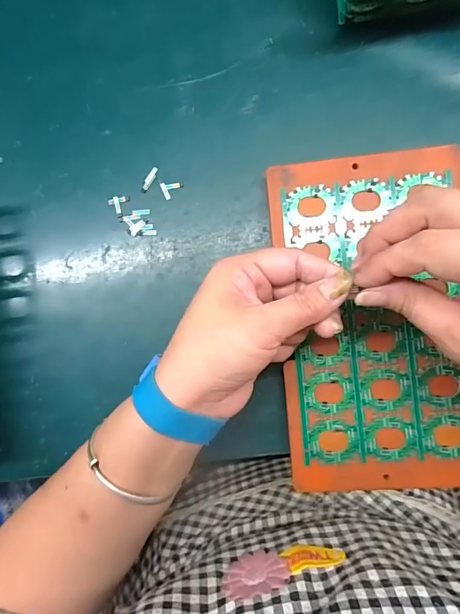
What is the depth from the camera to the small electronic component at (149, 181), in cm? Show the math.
Edge pixels: (157, 167), (141, 191)
True size across the line of sight ≈ 2.3 cm
Apparent size = √((157 − 141)² + (191 − 167)²) = 29 px
Focal length ≈ 390 px
Distance from the camera = focal length × true size ÷ apparent size = 390 × 2.3 ÷ 29 = 30.9 cm
